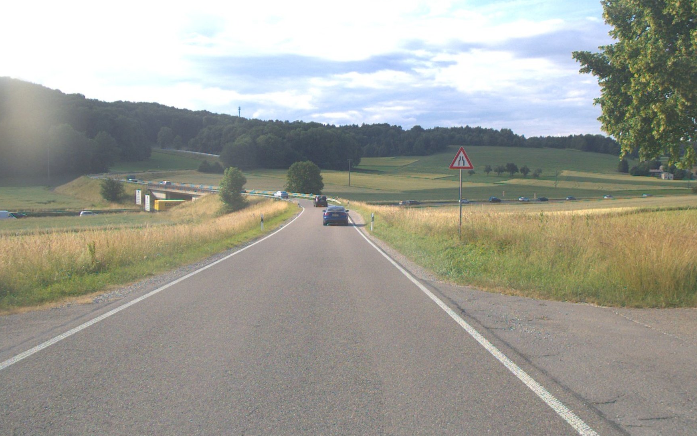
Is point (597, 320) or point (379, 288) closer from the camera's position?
point (597, 320)

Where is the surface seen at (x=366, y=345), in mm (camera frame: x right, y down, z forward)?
(203, 1348, 7212)

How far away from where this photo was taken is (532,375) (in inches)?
235

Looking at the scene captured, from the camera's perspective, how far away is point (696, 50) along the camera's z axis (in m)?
17.7

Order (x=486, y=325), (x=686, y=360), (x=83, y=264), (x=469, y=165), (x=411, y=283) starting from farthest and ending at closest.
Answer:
(x=469, y=165) → (x=83, y=264) → (x=411, y=283) → (x=486, y=325) → (x=686, y=360)

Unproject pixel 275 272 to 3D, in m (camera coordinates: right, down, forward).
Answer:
(-1.70, 1.22, 15.25)

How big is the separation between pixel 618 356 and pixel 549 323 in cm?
191

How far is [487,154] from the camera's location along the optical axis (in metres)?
21.8

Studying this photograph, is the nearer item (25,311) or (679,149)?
(25,311)

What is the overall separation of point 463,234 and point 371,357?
1538cm

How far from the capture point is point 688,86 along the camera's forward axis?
55.8ft

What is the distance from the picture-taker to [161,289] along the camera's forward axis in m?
12.0

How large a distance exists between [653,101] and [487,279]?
906 centimetres

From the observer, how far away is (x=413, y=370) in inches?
240

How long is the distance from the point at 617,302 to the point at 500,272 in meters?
3.22

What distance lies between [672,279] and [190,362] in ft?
26.5

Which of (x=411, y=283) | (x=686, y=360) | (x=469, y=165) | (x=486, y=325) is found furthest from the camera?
(x=469, y=165)

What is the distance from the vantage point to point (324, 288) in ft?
40.1

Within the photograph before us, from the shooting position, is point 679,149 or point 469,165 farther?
point 469,165

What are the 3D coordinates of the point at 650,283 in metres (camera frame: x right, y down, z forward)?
(5.04, 1.04, 10.82)

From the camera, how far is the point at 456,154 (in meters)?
21.8

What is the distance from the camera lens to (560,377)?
5904mm

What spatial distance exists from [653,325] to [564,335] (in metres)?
1.58
